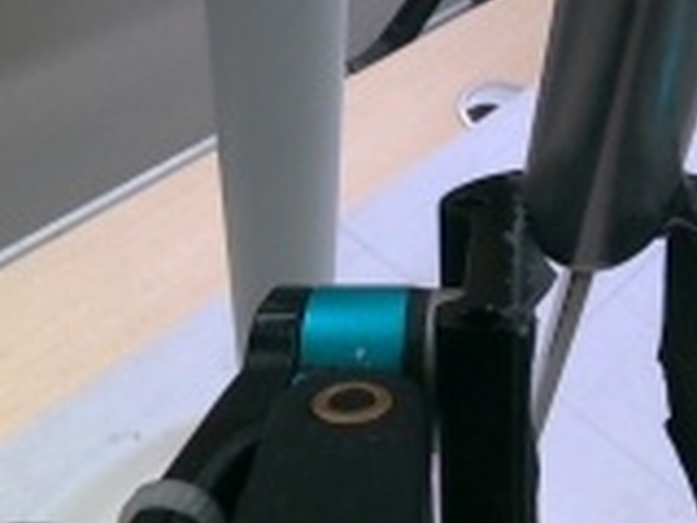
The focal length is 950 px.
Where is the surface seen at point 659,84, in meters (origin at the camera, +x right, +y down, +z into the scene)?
(0.029, -0.016, 0.084)

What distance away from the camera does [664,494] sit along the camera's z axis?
0.39 meters

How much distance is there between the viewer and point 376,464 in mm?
64

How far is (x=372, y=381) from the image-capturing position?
0.07 m

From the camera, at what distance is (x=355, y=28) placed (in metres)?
1.62

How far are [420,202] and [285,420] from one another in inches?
17.03

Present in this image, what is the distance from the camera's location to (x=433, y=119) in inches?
22.11

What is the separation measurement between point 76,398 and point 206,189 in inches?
5.69

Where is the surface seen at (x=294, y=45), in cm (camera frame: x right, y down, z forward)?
(-0.7, -3.0, 13.2)

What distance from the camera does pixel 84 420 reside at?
0.41 m

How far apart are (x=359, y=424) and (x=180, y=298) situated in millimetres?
400

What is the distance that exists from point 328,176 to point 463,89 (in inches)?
17.46

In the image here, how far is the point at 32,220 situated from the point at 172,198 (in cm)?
86.2

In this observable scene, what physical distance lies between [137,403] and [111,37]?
125.7cm

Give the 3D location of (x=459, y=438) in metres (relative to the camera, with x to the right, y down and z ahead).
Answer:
(0.010, 0.015, 0.081)

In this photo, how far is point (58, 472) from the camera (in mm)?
392

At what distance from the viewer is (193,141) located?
1.43 m

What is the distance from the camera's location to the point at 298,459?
6.6 centimetres
